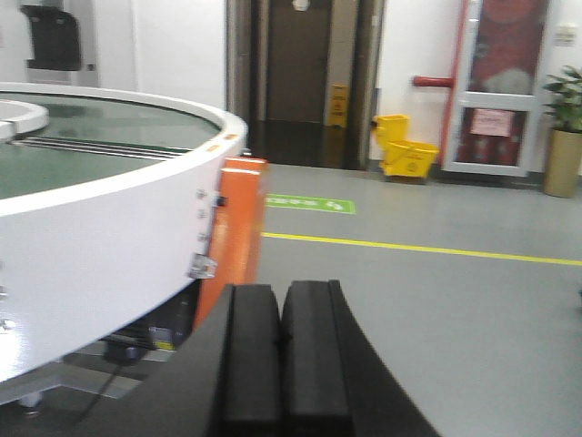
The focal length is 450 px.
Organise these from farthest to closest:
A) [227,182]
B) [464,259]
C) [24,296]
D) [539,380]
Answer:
[464,259], [539,380], [227,182], [24,296]

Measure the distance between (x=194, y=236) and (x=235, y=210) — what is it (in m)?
0.106

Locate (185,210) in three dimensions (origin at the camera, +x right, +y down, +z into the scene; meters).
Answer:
(-0.184, 0.023, 0.841)

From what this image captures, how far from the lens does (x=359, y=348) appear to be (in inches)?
3.75

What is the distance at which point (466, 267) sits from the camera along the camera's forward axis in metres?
2.392

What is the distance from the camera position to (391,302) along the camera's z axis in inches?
79.65

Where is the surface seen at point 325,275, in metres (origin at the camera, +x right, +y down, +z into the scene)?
(0.205, 0.385, 2.241)

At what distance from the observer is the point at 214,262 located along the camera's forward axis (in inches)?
36.01

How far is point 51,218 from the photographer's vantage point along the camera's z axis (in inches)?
24.01

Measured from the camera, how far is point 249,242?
0.922m

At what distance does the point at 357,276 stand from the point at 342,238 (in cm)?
45.4

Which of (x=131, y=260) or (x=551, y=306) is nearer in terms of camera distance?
(x=131, y=260)

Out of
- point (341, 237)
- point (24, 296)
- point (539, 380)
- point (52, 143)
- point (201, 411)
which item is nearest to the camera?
point (201, 411)

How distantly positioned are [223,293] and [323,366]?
0.040 meters

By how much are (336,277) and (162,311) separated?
1.439 m

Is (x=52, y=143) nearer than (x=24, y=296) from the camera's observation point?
No

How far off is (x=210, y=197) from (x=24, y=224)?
14.89 inches

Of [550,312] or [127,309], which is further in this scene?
[550,312]

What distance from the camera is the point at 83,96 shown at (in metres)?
1.908

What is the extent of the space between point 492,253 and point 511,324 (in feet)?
2.445

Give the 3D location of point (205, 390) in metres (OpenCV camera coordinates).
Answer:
(-0.014, 0.035, 0.081)

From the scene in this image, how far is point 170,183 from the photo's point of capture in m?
0.791

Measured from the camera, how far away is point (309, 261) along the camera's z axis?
2366 millimetres
